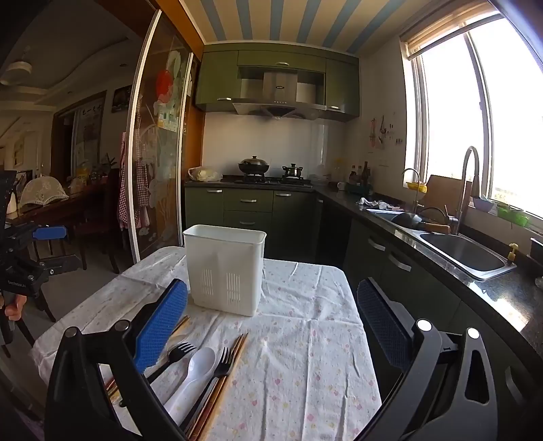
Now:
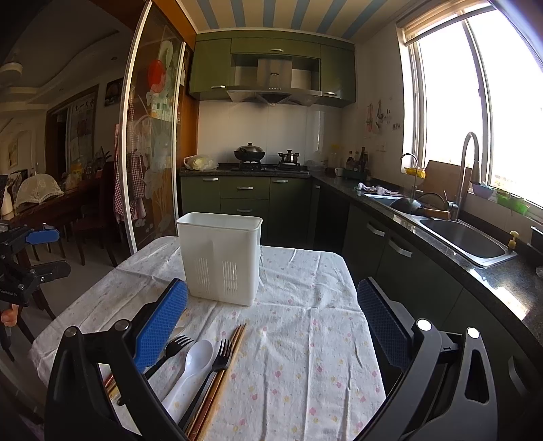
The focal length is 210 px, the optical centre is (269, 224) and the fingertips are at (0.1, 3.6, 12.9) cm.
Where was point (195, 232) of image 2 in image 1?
[201, 244]
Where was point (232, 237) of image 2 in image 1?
[237, 250]
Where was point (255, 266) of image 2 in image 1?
[258, 278]
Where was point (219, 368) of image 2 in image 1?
[220, 375]
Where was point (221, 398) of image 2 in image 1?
[222, 403]
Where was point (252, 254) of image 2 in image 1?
[255, 267]
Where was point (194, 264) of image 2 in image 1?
[199, 275]
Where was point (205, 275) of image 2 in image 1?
[209, 286]
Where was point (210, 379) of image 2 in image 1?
[212, 384]
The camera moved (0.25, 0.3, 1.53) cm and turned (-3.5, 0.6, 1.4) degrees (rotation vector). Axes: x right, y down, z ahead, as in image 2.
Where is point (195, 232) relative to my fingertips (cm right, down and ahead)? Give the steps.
In image 1: (201, 244)
Lens distortion: small
Without the rotation = (201, 244) rotated by (3.5, -0.6, -1.4) degrees = (199, 233)
Shift in x = 199 - 195 = 4 px, too small to triangulate
Estimated depth: about 32.5 cm
Right of the camera: about -12.0 cm
Down from the camera: about 1.4 cm
From the fingertips = (right, down, depth) - fingertips = (-12.0, 1.4, 32.5) - (0.1, 3.6, 12.9) = (-12.1, -2.2, 19.6) cm
Is that point where the fingertips would close? no
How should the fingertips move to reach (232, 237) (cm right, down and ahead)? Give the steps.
In image 1: (237, 250)
Lens distortion: small
Without the rotation = (237, 250) rotated by (3.5, -0.6, -1.4) degrees = (235, 238)
Shift in x = 235 - 232 = 3 px, too small to triangulate
Estimated depth: about 31.8 cm
Right of the camera = (x - centre x) * depth / focal length = (232 - 269) * 31.8 / 210 = -5.6 cm
Down from the camera = (y - centre y) * depth / focal length = (237 - 224) * 31.8 / 210 = 2.0 cm
From the fingertips = (right, down, depth) - fingertips = (-5.6, 2.0, 31.8) - (0.1, 3.6, 12.9) = (-5.7, -1.6, 18.9) cm
Is that point where the fingertips would close? no
